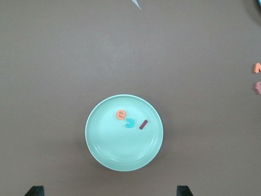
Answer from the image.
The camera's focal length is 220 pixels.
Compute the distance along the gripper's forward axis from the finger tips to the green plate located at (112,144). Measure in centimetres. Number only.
41.6
